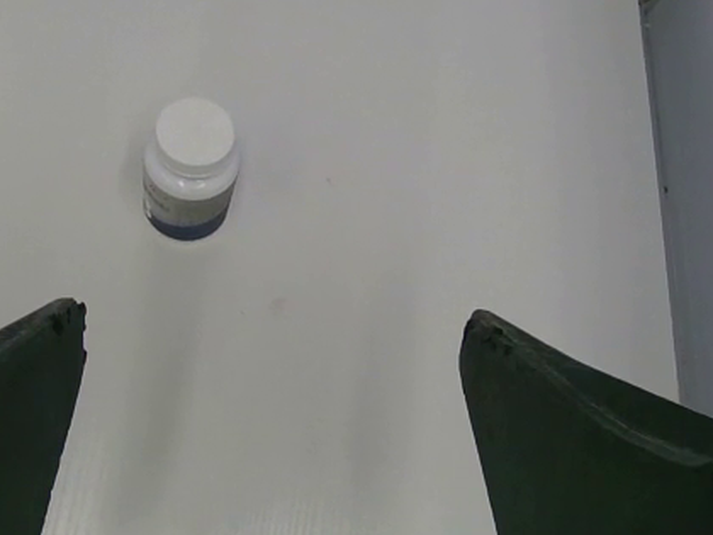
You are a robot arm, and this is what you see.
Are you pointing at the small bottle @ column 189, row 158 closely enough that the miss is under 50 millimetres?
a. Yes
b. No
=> b
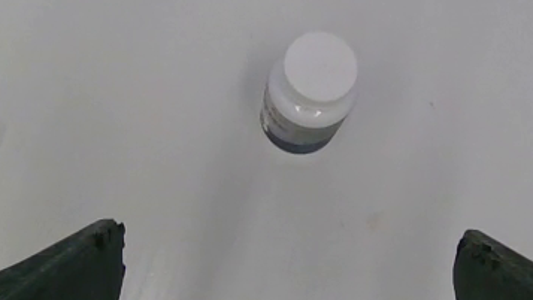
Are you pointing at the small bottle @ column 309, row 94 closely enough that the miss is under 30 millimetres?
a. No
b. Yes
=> a
